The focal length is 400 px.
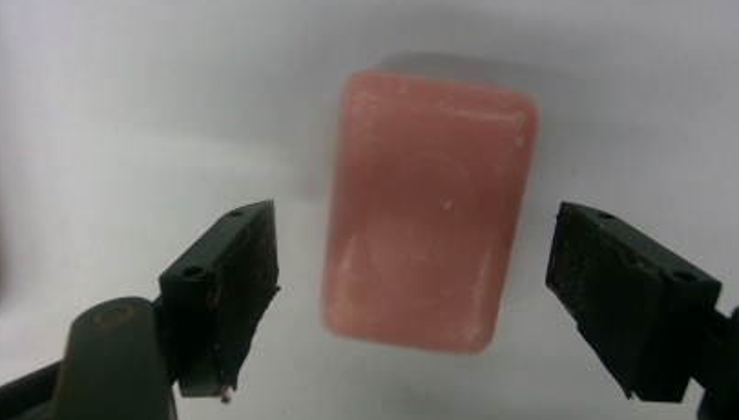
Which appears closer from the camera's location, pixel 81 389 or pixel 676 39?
pixel 81 389

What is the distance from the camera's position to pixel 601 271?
81 millimetres

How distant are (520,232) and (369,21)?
0.281 feet

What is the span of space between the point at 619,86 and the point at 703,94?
26 millimetres

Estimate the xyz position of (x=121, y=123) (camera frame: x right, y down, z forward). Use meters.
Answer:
(-0.084, -0.029, 0.135)

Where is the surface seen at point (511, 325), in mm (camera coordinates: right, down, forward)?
(53, 43, 145)

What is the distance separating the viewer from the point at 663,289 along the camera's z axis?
2.56 inches

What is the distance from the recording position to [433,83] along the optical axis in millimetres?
102

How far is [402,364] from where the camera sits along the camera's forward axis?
0.152 m

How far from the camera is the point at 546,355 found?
0.147 meters

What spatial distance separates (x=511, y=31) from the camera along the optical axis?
121 millimetres

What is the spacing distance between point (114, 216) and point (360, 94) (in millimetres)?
104

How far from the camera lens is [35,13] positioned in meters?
0.127

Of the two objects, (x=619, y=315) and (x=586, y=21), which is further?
(x=586, y=21)

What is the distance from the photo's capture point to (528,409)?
154 mm

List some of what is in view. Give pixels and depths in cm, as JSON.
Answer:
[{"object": "pink soap bar", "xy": [429, 210], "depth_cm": 10.4}]

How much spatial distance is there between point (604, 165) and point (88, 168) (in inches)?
6.96

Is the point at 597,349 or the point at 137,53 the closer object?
the point at 597,349
